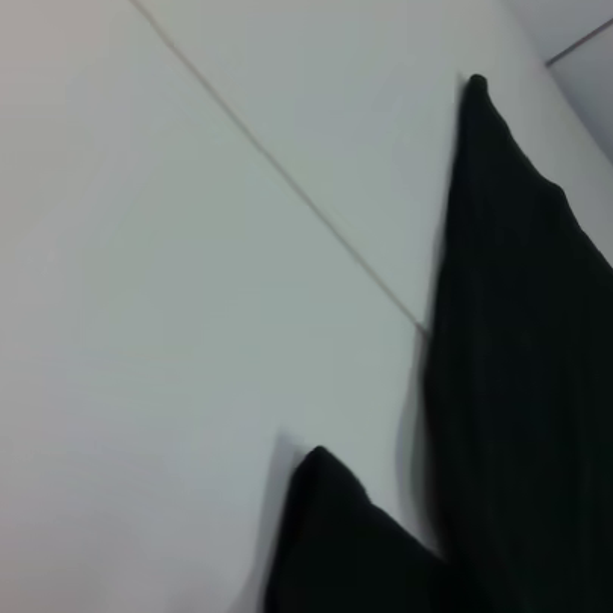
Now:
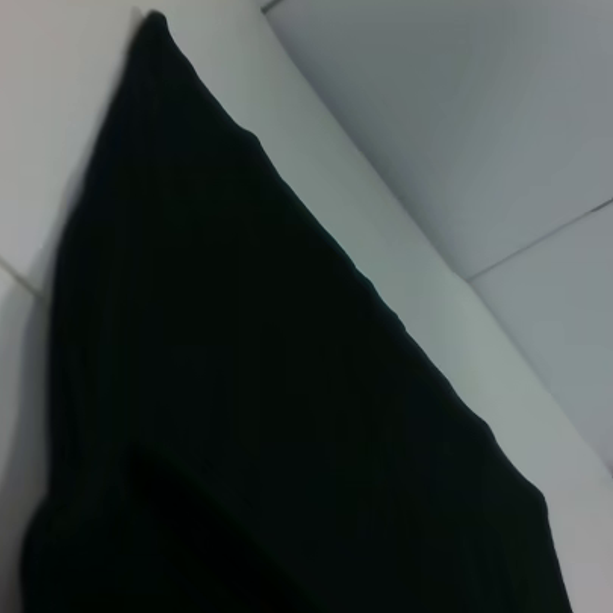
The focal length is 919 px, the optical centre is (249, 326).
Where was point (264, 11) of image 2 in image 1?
[547, 65]
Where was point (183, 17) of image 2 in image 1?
[491, 79]
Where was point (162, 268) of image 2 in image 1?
[508, 317]
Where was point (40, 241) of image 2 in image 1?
[423, 292]
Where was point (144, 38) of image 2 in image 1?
[471, 103]
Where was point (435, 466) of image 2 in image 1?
out of view
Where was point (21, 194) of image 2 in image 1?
[407, 250]
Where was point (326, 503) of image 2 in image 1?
out of view
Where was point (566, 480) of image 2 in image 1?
out of view
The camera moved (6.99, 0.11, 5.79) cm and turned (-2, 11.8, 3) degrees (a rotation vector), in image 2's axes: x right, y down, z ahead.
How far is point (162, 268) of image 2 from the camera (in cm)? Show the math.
In image 1: (508, 317)
Lens distortion: small
With the camera's turn undone = (508, 317) rotated by (2, -11.8, -3) degrees = (311, 277)
Disparity in x = 311 - 162 = 149 px
Pixels from centre = 311 - 249 = 62 px
Depth = (focal length · move right - pixels from centre · move ahead) / disparity = (919 · 6.99 - 62 · 5.79) / 149 = (6423.81 - 358.98) / 149 = 6064.83 / 149 = 40.7 cm
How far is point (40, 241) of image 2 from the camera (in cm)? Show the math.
In image 1: (423, 292)
Lens distortion: small
With the camera's turn undone = (423, 292) rotated by (2, -11.8, -3) degrees = (229, 257)
Disparity in x = 229 - 40 = 189 px
Pixels from centre = 229 - 249 = -20 px
Depth = (focal length · move right - pixels from centre · move ahead) / disparity = (919 · 6.99 - (-20) · 5.79) / 189 = (6423.81 - (-115.8)) / 189 = 6539.61 / 189 = 34.6 cm
